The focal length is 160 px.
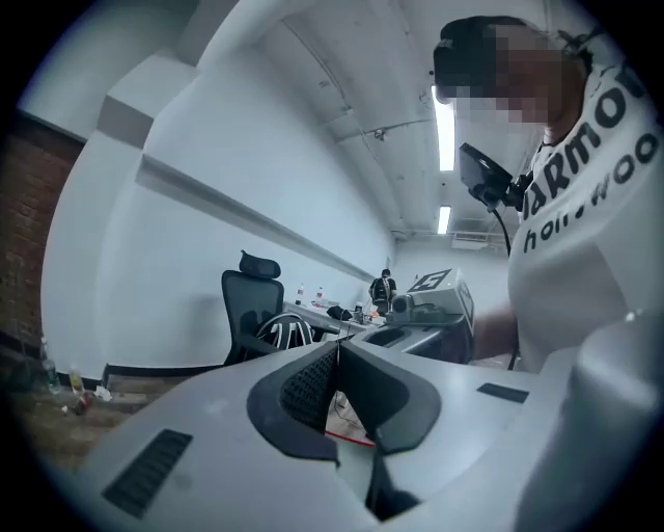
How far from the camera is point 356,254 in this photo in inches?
108.41

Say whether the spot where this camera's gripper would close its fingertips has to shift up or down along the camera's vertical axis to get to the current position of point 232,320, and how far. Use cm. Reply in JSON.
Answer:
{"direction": "down", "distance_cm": 25.6}

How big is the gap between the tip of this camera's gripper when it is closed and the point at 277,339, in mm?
695

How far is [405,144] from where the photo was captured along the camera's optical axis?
1.965 m

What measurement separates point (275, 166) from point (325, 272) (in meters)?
1.499

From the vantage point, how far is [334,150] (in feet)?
6.566

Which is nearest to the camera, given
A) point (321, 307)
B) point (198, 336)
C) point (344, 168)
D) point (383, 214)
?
point (198, 336)

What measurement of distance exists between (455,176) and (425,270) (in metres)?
2.708

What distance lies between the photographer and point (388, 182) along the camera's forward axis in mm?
2691

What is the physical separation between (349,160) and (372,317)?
7.981 ft

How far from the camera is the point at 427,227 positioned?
155.51 inches

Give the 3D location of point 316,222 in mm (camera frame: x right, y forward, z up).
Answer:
(-224, 1884, 529)

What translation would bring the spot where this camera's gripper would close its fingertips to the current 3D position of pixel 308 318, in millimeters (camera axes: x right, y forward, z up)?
(-262, 1341, -451)

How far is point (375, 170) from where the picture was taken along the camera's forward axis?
2501 mm

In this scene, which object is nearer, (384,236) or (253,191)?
(253,191)

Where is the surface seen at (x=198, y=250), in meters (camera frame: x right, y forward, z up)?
(-1.044, 0.979, 0.115)

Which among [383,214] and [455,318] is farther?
[383,214]

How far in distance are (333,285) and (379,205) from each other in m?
2.215

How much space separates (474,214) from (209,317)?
5053 millimetres

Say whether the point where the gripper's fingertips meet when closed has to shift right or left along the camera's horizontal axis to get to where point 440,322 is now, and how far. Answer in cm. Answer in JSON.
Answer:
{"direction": "right", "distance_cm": 9.6}

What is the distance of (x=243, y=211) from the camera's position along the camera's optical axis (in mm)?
1235

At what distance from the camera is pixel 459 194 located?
259.2cm

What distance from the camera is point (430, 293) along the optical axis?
0.511 ft

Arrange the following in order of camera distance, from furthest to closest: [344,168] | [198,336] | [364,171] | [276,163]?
[364,171]
[344,168]
[276,163]
[198,336]

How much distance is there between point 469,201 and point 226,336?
4608mm

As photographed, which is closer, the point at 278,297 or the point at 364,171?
the point at 278,297

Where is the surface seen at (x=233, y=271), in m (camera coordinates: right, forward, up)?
(-0.626, 0.875, -0.036)
